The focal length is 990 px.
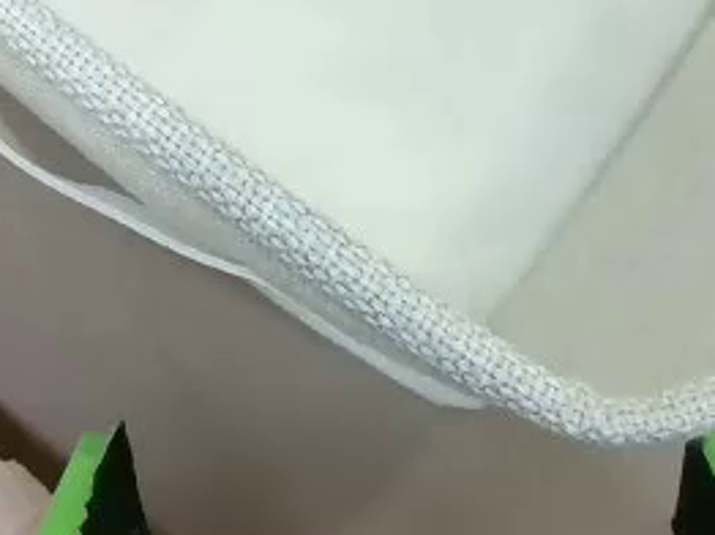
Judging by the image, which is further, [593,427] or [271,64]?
[271,64]

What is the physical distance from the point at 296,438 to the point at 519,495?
6.1 cm

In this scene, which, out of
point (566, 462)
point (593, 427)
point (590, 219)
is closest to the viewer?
point (593, 427)

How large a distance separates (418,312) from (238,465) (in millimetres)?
147

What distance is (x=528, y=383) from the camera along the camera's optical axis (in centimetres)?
11.5

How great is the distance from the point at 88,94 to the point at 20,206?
146 millimetres

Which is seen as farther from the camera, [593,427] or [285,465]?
[285,465]

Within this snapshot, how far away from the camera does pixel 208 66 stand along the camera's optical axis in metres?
0.253

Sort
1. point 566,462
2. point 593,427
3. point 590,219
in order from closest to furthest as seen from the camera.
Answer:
point 593,427 → point 590,219 → point 566,462

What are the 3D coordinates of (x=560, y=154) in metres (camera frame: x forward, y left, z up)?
(0.260, -0.054, 0.030)

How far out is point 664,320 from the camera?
15.3 centimetres

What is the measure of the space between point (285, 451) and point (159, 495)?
3.4cm

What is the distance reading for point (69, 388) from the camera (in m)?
0.247

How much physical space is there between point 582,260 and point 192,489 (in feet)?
0.373

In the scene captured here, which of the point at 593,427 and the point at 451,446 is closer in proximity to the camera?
the point at 593,427

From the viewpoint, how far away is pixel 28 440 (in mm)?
245

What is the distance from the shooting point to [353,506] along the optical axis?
25.2cm

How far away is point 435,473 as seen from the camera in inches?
10.02

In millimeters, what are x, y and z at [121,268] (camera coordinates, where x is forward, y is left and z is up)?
(250, 61, -1)

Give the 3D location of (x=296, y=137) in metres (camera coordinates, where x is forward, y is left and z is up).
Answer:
(0.254, 0.016, 0.033)

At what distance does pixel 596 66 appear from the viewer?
26.3cm

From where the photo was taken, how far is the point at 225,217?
120 millimetres
